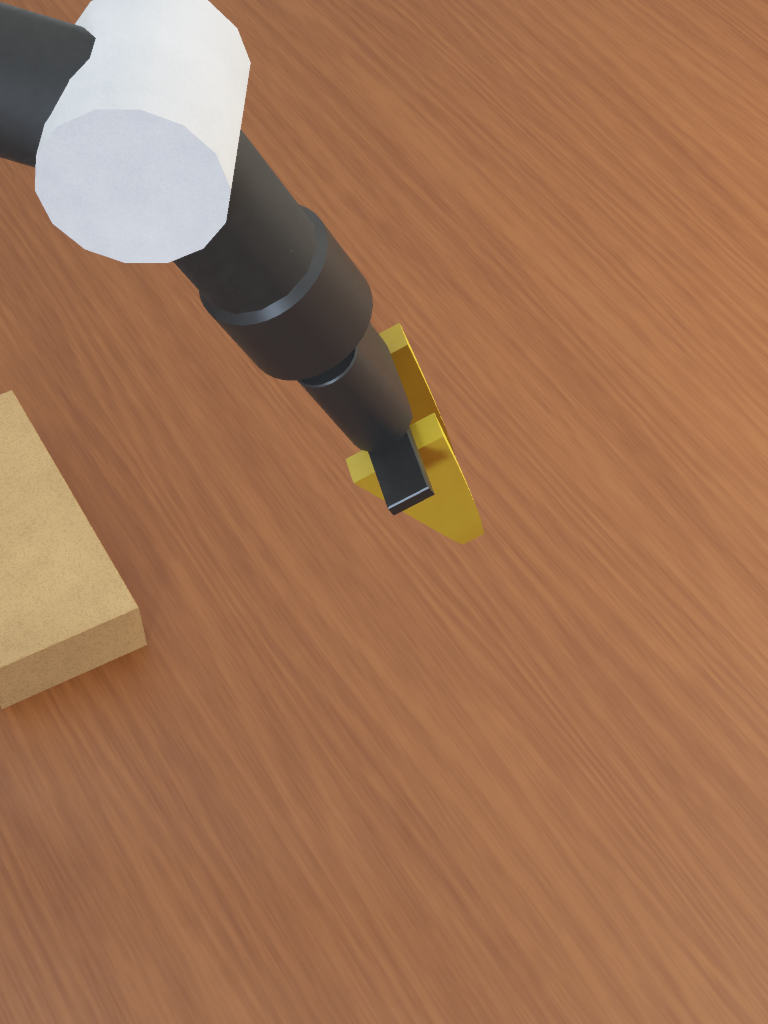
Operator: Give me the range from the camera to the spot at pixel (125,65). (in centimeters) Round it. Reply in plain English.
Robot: The distance between the camera and the spot at pixel (125,65) comes out to 48 centimeters.
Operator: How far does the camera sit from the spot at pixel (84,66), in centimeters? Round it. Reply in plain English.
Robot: The range from the camera to the spot at pixel (84,66) is 49 centimeters.
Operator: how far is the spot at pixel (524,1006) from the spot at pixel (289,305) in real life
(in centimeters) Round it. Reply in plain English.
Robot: The estimated distance from the spot at pixel (524,1006) to the spot at pixel (289,305) is 43 centimeters.
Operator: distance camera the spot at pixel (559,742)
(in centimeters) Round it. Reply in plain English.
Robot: From the look of it, the spot at pixel (559,742) is 94 centimeters from the camera.
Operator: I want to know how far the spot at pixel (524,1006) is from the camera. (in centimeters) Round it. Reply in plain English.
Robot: In this image, the depth of the spot at pixel (524,1006) is roughly 84 centimeters.
